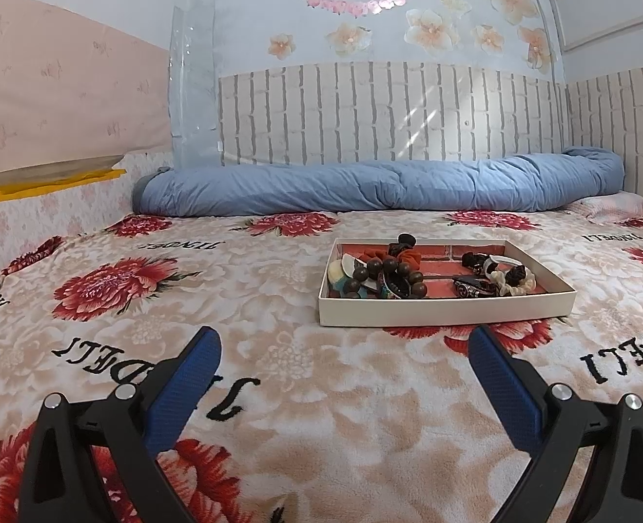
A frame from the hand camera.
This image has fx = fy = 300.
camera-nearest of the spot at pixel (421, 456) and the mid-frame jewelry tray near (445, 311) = the spot at pixel (421, 456)
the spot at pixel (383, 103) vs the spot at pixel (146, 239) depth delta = 44.8 centimeters
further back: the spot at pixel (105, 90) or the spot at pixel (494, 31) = the spot at pixel (494, 31)
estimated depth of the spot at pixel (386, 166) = 101.8 centimeters
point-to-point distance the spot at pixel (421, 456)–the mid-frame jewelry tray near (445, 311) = 17.7 centimeters
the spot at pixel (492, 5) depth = 93.5 centimeters
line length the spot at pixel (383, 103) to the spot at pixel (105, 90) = 119.3 centimeters
